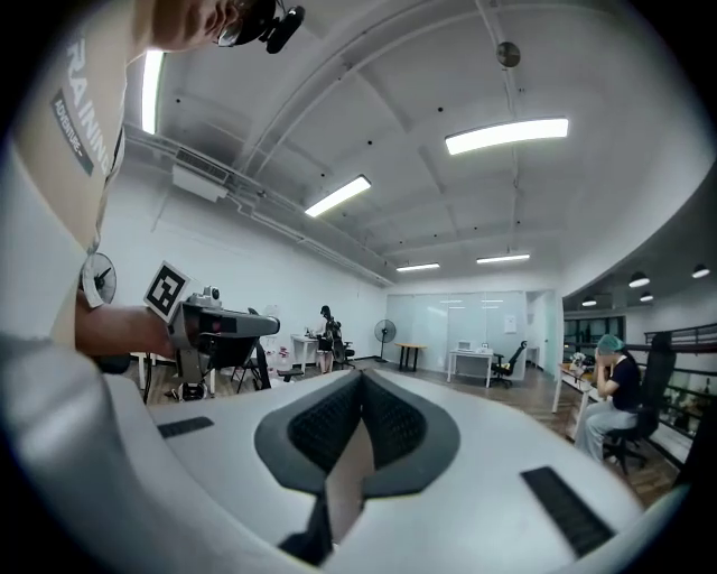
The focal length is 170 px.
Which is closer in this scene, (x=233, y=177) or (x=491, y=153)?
(x=491, y=153)

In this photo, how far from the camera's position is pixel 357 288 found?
5.26 metres

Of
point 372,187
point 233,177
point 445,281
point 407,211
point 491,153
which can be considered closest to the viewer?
point 491,153

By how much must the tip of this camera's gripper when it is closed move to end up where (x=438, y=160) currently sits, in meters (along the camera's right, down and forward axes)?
(1.223, -2.104, 2.107)

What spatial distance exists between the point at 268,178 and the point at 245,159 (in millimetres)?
762

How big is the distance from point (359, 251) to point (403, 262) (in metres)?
1.81

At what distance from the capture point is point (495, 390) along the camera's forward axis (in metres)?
2.70

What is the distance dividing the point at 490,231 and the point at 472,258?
1.24 meters

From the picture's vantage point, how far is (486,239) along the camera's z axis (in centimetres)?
368.8

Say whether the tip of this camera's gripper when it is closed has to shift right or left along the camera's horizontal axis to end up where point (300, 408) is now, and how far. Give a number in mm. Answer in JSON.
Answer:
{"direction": "left", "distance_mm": 19}

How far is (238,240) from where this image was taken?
9.025 feet

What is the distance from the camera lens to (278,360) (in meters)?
2.65

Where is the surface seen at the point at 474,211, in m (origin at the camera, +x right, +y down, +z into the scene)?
(2.468, -1.698, 3.162)

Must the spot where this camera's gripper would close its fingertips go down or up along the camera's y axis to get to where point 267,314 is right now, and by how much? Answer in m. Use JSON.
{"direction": "down", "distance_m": 0.481}

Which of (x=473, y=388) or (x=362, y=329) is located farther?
(x=362, y=329)

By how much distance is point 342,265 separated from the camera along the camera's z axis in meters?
4.85

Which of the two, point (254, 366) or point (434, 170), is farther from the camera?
point (434, 170)

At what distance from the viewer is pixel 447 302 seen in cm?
480.4

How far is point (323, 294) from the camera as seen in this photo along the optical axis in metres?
4.27

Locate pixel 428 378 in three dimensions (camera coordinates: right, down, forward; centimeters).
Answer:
(163.8, 228.1, 379.0)

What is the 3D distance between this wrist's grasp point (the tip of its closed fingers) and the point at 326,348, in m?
3.31

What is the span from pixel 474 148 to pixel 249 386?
13.498 ft

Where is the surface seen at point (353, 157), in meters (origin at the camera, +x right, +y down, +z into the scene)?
(-0.161, -2.134, 2.359)

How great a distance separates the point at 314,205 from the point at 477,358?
201.68 inches

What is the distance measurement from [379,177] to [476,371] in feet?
16.86

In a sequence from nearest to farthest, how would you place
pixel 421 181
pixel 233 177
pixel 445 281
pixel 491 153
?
1. pixel 491 153
2. pixel 233 177
3. pixel 421 181
4. pixel 445 281

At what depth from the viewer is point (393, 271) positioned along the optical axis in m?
6.23
